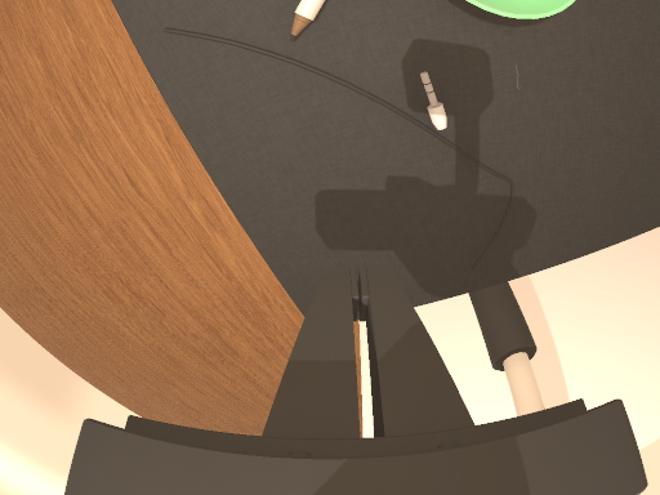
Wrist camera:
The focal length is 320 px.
Of the surface at (230, 151) and the plug seen at (435, 105), the one with the larger depth is the surface at (230, 151).
Of the surface at (524, 273) and the surface at (531, 89), the one with the larger depth is the surface at (524, 273).
Of the surface at (331, 56) and the surface at (641, 310), the one with the larger depth is the surface at (641, 310).
Of the surface at (246, 99) and the surface at (137, 172), the one with the larger depth is the surface at (137, 172).
The estimated distance from the plug seen at (435, 105) to the surface at (524, 273) is 26.5 cm.
The segment joining the surface at (331, 56) and the surface at (230, 151) has a length of 12.5 cm.
Taking depth into account, the surface at (137, 172) and the surface at (531, 89) are 152.3 cm apart.
